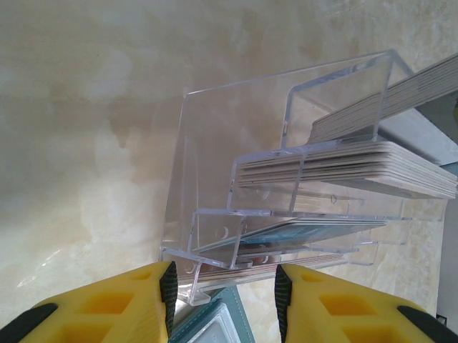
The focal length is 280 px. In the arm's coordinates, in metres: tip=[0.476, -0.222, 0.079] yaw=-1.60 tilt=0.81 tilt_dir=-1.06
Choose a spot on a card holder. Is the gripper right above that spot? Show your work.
Card holder: at (215, 325)
Spot straight below the gripper: (144, 235)
Error right in the picture ~ 0.038 m
Error up in the picture ~ -0.057 m
Picture right, in the arm's axes = (cos(yaw), sin(yaw)) = (cos(-1.60), sin(-1.60)) = (-0.029, -1.000)
Picture up, in the arm's axes = (-sin(yaw), cos(yaw)) = (1.000, -0.029)
Move = error right * picture right + error up * picture up = 0.038 * (-0.029, -1.000) + (-0.057) * (1.000, -0.029) = (-0.058, -0.036) m
Goal = tip + move = (0.476, -0.222) + (-0.058, -0.036) = (0.418, -0.258) m
Distance to move = sqrt((-0.058)**2 + (-0.036)**2) = 0.068 m
Lined up (within 0.02 m)? 0.068 >= 0.02, so no
